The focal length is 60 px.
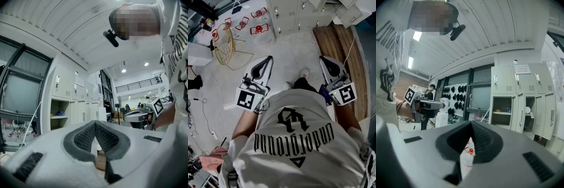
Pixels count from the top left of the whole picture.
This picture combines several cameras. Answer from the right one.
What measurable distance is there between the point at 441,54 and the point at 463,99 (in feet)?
6.292

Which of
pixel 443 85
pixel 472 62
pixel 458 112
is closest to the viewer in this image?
pixel 472 62

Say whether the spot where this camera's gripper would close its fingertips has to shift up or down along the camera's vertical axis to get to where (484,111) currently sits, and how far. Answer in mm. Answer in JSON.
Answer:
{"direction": "down", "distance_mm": 410}

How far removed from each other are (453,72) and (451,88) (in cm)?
79.4

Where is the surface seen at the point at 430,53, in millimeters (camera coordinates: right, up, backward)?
(-1565, 1580, -1567)

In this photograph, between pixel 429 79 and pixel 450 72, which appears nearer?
pixel 450 72

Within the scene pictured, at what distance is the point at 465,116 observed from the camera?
1.692 meters

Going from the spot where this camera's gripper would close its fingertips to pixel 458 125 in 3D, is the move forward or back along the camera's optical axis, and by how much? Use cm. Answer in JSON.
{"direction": "back", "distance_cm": 2.2}

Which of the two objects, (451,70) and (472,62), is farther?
(451,70)

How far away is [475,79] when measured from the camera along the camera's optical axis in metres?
1.979

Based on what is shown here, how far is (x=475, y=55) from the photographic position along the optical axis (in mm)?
1575

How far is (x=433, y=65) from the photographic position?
2.377 metres

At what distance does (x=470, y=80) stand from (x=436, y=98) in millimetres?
2528

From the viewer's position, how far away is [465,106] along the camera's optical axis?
5.625 ft

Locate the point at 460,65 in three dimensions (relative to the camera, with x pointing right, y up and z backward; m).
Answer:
(-0.368, 1.122, -1.985)

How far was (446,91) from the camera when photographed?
2639mm

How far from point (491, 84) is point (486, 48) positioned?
1.424 metres

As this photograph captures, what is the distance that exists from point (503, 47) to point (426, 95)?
1.899m

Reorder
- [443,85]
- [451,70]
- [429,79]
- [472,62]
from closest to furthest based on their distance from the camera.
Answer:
[472,62] < [451,70] < [443,85] < [429,79]

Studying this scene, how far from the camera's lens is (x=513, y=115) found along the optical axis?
1.671ft

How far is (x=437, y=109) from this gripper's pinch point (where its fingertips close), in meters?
0.193

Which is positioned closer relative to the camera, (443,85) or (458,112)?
(458,112)

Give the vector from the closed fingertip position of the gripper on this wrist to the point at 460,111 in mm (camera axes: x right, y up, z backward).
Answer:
(-328, -575, -1809)

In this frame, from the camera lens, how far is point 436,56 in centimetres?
179.9

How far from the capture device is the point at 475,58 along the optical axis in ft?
5.334

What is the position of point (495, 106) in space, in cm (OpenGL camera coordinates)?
(44.8, -22.9, -92.5)

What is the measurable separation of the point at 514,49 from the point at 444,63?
271.1cm
